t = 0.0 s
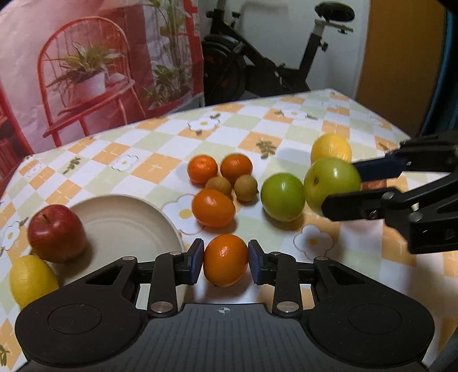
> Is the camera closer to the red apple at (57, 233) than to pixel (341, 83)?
Yes.
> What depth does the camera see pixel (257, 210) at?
0.231 meters or so.
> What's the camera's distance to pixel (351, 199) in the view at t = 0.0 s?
Its depth is about 0.114 meters.
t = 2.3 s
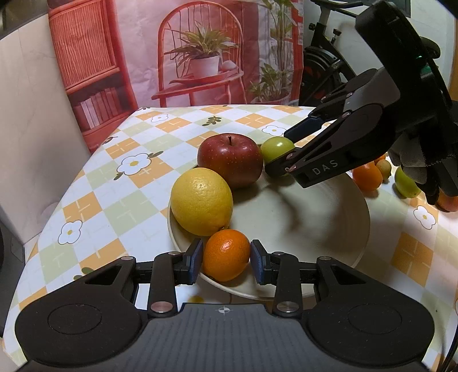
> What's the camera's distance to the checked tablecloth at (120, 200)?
Around 0.250 meters.
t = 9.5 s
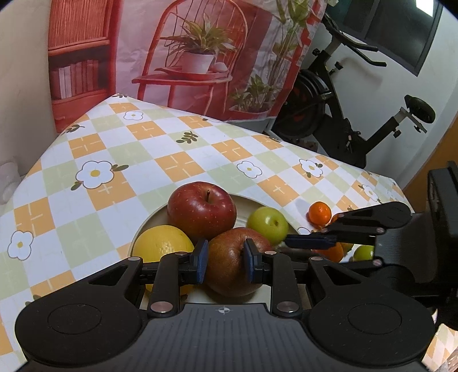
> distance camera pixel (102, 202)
The camera is 0.228 meters from pixel (102, 202).
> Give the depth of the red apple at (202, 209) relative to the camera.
It's about 0.189 meters away.
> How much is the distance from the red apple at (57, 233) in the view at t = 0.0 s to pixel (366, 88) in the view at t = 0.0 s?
They're about 0.964 meters apart.
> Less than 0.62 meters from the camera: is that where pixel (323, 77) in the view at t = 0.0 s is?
No.
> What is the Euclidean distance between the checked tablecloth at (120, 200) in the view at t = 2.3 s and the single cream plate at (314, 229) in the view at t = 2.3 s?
Around 0.229 meters.
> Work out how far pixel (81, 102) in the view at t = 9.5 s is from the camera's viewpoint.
About 0.514 meters.
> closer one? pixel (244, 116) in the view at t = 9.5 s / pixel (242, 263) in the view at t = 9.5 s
It's pixel (242, 263) in the view at t = 9.5 s.
